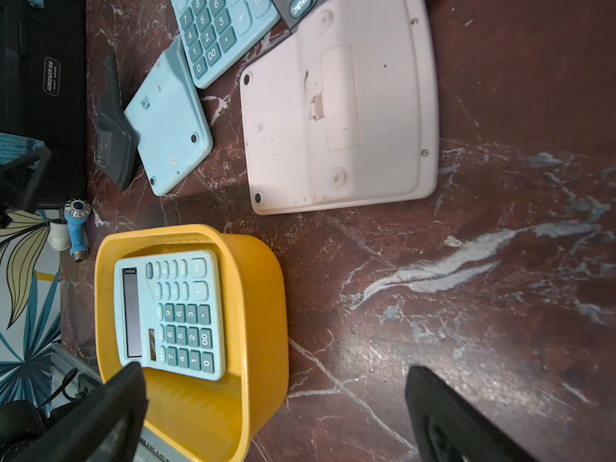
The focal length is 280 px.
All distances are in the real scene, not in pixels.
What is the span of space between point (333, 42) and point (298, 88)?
0.037m

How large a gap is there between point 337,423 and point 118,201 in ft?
1.355

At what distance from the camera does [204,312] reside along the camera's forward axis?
262 mm

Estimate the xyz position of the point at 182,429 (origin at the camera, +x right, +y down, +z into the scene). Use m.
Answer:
(-0.106, 0.156, 0.226)

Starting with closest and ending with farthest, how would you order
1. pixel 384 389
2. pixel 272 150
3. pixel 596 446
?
pixel 596 446 → pixel 384 389 → pixel 272 150

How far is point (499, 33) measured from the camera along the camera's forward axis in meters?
0.160

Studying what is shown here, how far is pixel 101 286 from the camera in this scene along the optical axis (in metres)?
0.298

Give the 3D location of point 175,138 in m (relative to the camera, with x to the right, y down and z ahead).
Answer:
(-0.147, -0.096, 0.288)

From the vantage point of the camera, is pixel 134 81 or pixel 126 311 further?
pixel 134 81

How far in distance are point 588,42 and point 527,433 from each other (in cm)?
17.9

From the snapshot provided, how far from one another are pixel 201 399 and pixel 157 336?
0.266 feet

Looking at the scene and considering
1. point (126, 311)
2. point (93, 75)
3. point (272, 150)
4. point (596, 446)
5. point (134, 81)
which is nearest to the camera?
point (596, 446)

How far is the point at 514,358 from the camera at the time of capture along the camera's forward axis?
0.161 m

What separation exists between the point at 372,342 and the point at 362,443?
68 mm

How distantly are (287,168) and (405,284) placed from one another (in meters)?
0.110

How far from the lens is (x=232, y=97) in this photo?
0.876 feet

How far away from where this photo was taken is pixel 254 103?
0.225 meters

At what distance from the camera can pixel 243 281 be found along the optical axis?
0.179 m

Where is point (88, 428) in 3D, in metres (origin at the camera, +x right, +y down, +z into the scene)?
(-0.055, 0.047, 0.065)

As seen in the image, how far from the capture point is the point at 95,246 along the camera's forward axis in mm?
452

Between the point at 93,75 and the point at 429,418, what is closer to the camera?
the point at 429,418

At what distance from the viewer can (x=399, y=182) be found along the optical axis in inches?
6.69

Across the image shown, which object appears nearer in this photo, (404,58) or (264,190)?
(404,58)
